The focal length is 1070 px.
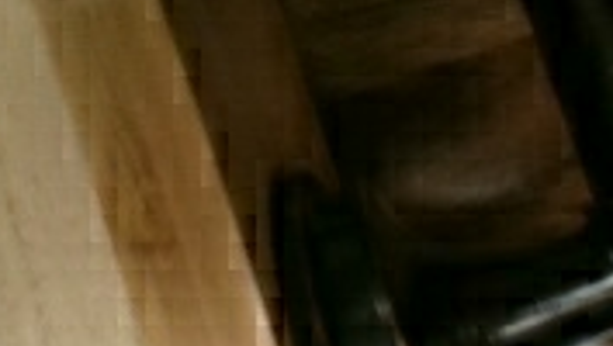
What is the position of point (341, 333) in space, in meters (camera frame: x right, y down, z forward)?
(0.004, 0.018, 0.124)

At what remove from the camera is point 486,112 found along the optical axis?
20.1 cm

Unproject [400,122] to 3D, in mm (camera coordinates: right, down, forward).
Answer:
(18, -10, 204)

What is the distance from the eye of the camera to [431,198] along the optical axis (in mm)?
203

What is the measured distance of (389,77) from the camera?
0.204 metres

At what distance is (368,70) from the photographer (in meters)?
0.205

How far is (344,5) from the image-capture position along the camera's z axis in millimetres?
205

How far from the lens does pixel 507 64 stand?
200 millimetres

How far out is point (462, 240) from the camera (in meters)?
0.203

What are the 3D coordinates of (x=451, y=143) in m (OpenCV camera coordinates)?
(0.027, -0.006, 0.202)

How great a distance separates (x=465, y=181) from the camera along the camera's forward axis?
0.663 feet

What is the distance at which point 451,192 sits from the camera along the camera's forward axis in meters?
0.202
